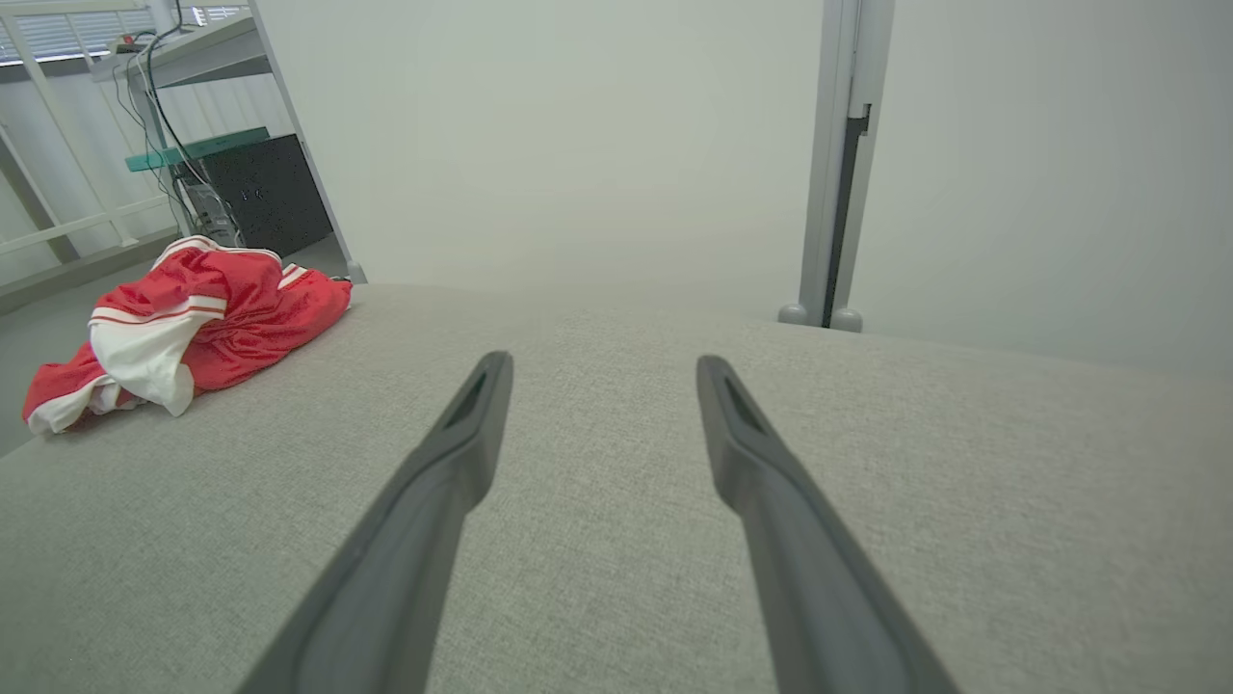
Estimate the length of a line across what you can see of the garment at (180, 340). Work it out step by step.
Actual span: about 10.9 cm
Endpoints: (145, 275), (209, 392)
Apparent span = sqrt((209 - 145)^2 + (392 - 275)^2) = 133 px
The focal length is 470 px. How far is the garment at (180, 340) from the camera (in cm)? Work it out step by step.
Distance = focal length * actual span / apparent span = 470 * 10.9 / 133 = 38.5 cm
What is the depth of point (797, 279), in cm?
66.2
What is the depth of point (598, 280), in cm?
81.4
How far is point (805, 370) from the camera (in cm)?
33.5
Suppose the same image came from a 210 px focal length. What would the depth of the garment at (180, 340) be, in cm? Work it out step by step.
Distance = focal length * actual span / apparent span = 210 * 10.9 / 133 = 17.2 cm
